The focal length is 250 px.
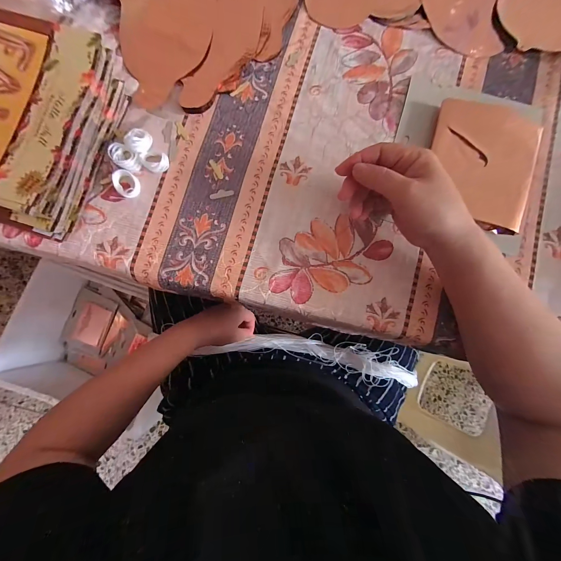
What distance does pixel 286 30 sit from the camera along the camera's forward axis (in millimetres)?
319

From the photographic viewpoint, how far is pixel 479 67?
0.310m

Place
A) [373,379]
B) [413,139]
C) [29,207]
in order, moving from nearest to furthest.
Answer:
[29,207] → [413,139] → [373,379]

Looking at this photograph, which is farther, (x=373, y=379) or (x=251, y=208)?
(x=373, y=379)

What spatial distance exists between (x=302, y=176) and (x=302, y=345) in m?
0.288

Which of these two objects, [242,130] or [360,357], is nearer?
[242,130]

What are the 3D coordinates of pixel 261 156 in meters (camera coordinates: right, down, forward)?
(-0.023, -0.151, 0.300)

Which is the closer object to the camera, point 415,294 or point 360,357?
point 415,294

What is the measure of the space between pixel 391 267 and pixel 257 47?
1.062 ft

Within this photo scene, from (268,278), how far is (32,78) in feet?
1.079

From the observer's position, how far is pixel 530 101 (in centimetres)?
30.6

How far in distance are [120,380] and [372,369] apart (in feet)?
1.225

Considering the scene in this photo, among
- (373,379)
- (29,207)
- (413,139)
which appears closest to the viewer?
(29,207)

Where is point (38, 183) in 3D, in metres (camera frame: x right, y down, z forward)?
(-0.243, -0.097, 0.249)

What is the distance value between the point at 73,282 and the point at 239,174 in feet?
2.796

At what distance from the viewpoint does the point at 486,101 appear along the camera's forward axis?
0.303 metres

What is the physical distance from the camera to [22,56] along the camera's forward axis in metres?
0.264

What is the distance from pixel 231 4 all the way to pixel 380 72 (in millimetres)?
213

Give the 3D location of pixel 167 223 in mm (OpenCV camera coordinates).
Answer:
(-132, -67, 289)

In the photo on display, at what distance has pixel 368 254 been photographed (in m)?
0.285

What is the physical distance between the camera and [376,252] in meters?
0.284

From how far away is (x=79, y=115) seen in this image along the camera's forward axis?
0.863 feet

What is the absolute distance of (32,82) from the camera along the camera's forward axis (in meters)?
0.262
